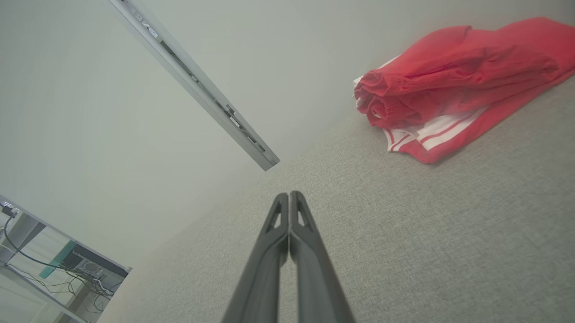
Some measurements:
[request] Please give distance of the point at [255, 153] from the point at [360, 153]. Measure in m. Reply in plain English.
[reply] A string stretched from the point at [255, 153] to the point at [360, 153] would measure 0.532m.
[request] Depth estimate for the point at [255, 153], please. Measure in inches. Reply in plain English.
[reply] The point at [255, 153] lies at roughly 31.1in from the camera.
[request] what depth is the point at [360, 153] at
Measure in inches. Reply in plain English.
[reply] In camera coordinates, the point at [360, 153] has a depth of 12.0in.
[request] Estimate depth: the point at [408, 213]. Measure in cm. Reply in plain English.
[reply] Looking through the camera, the point at [408, 213] is about 19.8cm away.
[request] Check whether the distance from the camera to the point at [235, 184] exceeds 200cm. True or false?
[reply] False
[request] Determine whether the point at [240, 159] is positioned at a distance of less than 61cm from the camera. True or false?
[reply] False
